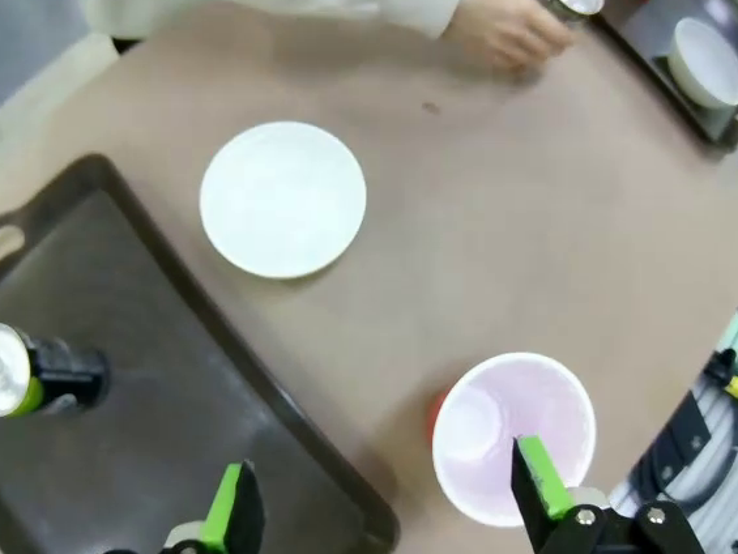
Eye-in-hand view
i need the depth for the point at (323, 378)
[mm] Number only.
334
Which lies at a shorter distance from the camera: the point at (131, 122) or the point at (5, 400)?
point at (5, 400)
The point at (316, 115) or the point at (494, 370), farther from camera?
point at (316, 115)
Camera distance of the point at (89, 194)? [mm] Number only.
340
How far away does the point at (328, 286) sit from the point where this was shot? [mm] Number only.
348
